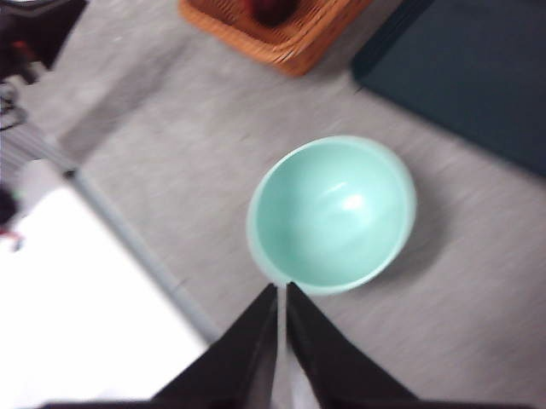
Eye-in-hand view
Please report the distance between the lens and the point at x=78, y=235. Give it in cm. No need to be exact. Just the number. 43
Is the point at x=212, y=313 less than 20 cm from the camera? nope
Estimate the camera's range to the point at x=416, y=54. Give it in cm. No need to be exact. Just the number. 37
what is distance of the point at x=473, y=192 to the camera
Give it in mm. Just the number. 307
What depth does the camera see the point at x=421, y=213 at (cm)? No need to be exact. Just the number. 31
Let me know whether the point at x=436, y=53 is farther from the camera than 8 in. yep
